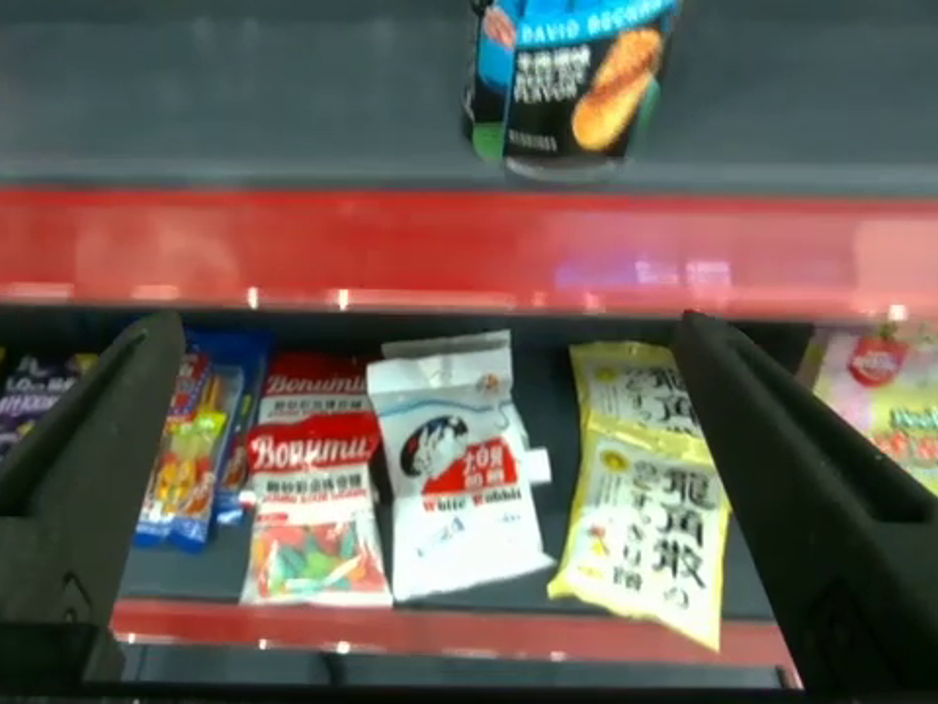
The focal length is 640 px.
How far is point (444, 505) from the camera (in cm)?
56.9
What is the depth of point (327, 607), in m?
0.546
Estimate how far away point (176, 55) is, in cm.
33.7
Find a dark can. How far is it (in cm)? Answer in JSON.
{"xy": [565, 79], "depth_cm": 25.1}
